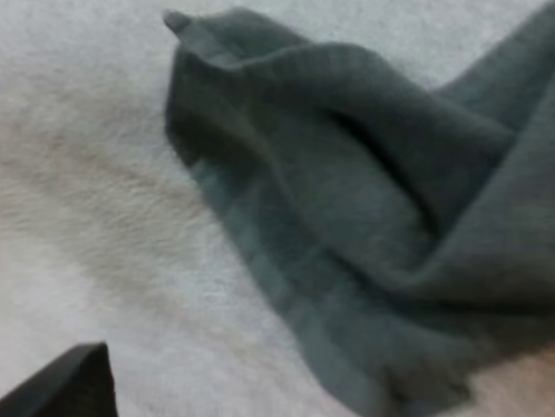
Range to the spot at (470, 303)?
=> 30.5 centimetres.
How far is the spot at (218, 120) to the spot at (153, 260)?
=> 9.2 centimetres.
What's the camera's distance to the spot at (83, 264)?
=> 42.6 centimetres.
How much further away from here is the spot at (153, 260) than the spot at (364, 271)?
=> 7.6 centimetres.
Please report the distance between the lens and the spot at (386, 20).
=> 36.4 centimetres.
